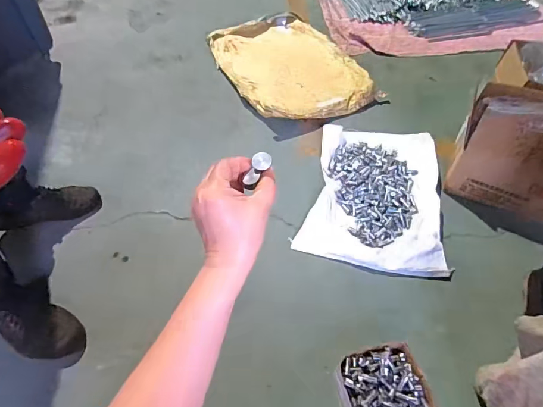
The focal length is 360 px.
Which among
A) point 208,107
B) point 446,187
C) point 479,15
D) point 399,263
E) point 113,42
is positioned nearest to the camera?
point 399,263

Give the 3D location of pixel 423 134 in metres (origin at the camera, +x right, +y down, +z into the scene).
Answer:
(0.533, -0.246, 1.256)

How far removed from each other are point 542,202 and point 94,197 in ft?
4.146

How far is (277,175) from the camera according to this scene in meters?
1.163

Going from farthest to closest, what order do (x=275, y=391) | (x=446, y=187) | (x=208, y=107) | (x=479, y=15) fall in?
1. (x=479, y=15)
2. (x=208, y=107)
3. (x=446, y=187)
4. (x=275, y=391)

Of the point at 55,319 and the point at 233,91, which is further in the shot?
the point at 233,91

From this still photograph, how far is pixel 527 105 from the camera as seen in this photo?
3.218 feet

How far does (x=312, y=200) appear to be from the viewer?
3.594ft

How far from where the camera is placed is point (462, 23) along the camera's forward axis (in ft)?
6.271

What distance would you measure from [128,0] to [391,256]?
2158 millimetres

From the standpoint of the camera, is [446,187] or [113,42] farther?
[113,42]

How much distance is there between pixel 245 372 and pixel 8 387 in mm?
474

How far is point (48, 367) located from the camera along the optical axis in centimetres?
80.1

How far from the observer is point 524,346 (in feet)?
2.050

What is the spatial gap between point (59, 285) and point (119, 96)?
822mm

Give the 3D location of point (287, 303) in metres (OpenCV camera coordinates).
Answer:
(0.037, 0.222, 0.845)

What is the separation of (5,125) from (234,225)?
21.0 cm

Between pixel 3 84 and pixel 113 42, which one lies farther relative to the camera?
pixel 113 42

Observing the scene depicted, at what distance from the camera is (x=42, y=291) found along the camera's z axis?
2.889 feet

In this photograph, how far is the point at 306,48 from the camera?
1676 mm

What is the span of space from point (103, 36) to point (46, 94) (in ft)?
1.253

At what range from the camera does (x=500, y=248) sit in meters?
1.028

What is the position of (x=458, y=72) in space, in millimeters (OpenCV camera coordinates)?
(877, -619, 1660)
